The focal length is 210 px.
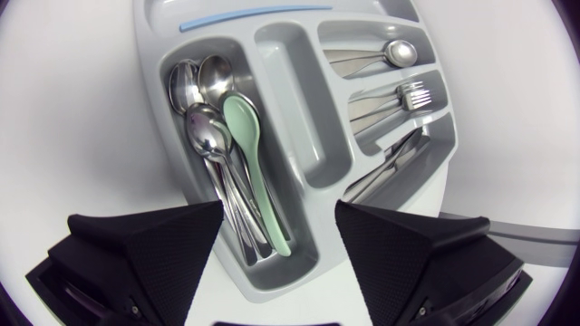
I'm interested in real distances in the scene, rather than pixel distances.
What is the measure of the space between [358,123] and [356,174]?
0.252 ft

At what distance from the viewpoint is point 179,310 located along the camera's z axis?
0.060 metres

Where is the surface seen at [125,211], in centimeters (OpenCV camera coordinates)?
(-12.0, 4.5, 12.0)

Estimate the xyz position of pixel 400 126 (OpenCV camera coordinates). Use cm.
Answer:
(14.0, -3.1, 21.4)

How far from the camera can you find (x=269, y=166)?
0.145m

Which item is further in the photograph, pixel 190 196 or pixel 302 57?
pixel 302 57

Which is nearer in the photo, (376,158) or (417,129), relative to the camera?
(376,158)

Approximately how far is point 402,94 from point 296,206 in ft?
0.731

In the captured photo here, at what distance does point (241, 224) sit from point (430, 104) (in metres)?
0.297

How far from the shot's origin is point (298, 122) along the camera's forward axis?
164mm

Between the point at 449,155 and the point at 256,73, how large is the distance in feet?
0.932

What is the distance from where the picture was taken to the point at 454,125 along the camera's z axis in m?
0.235

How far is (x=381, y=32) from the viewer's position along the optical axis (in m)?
0.199

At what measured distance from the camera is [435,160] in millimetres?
224

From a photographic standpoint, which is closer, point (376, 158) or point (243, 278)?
point (243, 278)

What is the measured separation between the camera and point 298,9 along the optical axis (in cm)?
18.2

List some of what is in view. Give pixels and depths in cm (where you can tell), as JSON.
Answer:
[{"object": "pale green spoon", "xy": [249, 155], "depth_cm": 14.3}, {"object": "blue stick", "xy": [245, 14]}]

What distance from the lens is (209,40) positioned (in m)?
0.115
